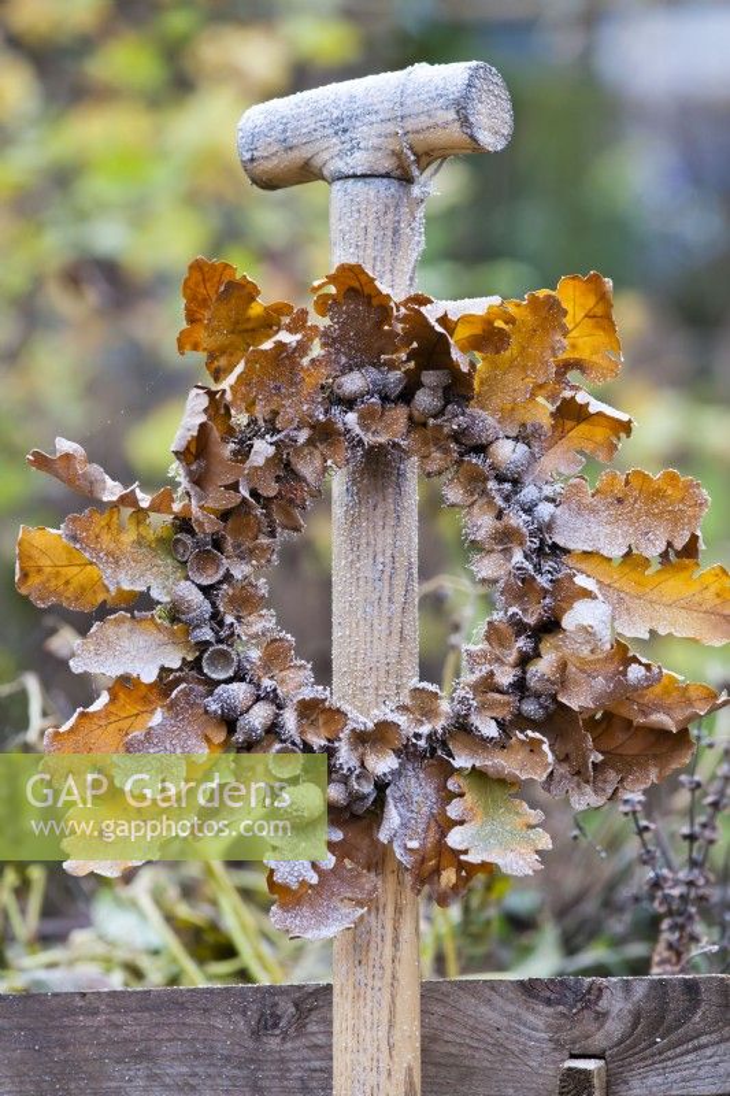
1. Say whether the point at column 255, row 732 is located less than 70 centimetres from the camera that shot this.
No
